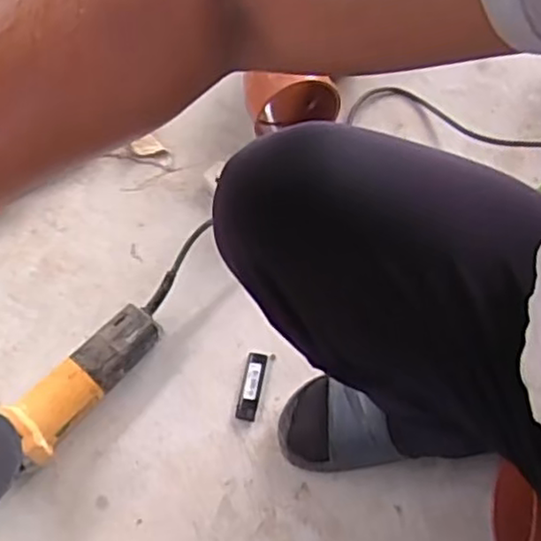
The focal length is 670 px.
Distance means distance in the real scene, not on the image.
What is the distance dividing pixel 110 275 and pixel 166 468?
24.3 centimetres

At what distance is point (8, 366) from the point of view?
0.77 meters

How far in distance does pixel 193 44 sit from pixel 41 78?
63 millimetres

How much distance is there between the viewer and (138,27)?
0.27 meters

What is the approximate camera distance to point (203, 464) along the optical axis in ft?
2.35

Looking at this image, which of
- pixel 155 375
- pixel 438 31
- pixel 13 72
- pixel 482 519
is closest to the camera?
pixel 13 72

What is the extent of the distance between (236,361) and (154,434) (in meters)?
0.12

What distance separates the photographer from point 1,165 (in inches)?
10.36

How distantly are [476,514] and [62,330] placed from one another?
49.6 centimetres

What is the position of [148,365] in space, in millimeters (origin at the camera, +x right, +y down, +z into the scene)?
(-139, 109, 766)

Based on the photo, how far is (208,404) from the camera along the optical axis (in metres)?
0.75

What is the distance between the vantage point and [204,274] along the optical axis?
79.7 centimetres

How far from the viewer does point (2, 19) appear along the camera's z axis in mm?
253

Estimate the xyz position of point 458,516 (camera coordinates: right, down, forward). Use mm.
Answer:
(193, 253, 684)

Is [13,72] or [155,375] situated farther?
[155,375]

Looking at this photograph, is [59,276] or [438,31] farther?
[59,276]

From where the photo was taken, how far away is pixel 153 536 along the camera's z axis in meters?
0.69

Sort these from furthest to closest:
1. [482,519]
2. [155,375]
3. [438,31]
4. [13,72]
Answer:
[155,375], [482,519], [438,31], [13,72]

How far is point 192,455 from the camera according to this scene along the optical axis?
72.2cm

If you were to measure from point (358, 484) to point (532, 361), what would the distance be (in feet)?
1.28

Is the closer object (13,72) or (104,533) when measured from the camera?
(13,72)

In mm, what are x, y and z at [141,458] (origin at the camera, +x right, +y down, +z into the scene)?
(-139, 203, 724)

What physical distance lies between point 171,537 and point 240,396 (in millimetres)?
161
